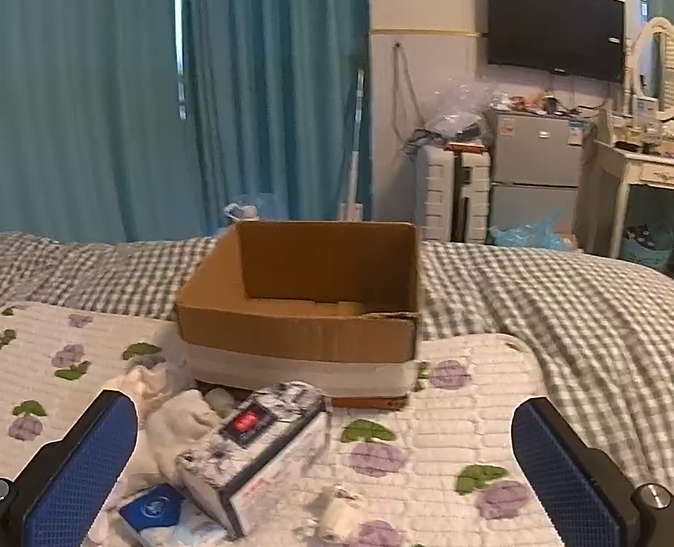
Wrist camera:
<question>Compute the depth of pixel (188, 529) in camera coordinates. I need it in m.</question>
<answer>0.273 m</answer>
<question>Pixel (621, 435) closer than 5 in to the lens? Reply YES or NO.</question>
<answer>NO</answer>
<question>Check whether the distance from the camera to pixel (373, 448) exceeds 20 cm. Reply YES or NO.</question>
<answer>YES</answer>
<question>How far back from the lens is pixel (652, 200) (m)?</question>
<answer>1.857 m</answer>
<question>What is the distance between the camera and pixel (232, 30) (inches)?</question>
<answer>78.4 in</answer>
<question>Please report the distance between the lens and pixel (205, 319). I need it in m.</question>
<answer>0.378 m</answer>
